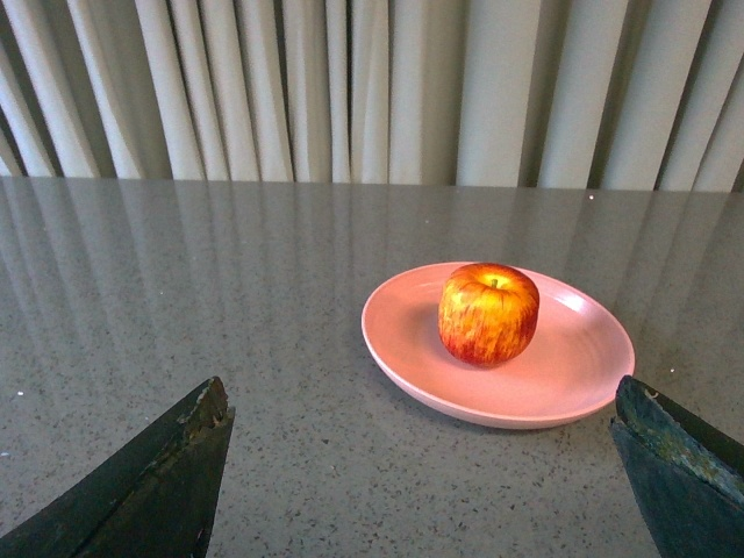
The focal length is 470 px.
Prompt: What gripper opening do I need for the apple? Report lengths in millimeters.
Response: 66 millimeters.

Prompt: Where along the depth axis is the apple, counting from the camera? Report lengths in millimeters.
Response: 298 millimeters.

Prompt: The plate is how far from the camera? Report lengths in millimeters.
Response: 330 millimeters.

